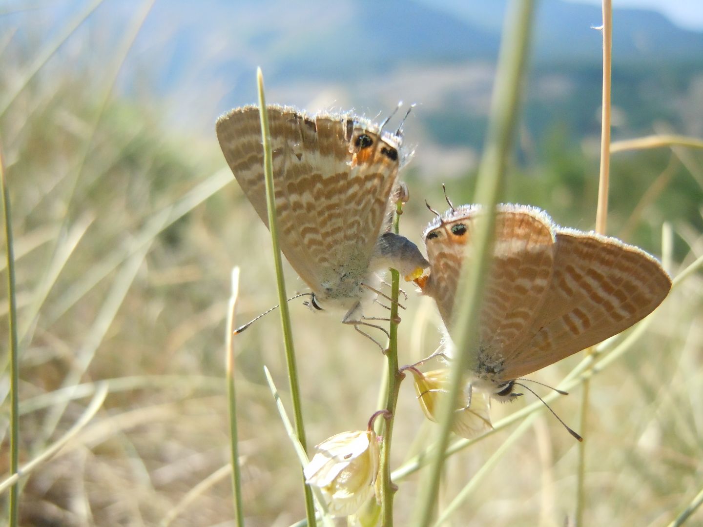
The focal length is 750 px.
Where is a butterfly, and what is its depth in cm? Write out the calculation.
Location: (538, 290)
Endpoints: (415, 282), (664, 296)
Apparent size = √((664 - 415)² + (296 - 282)²) = 249 px
Actual size ≈ 2.0 cm
Depth = focal length · actual size / apparent size = 750 · 2.0 / 249 = 6.0 cm
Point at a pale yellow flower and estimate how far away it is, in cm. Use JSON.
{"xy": [345, 470], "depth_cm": 5.0}
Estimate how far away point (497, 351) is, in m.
0.064
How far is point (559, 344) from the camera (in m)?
0.061
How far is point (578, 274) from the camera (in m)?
0.059
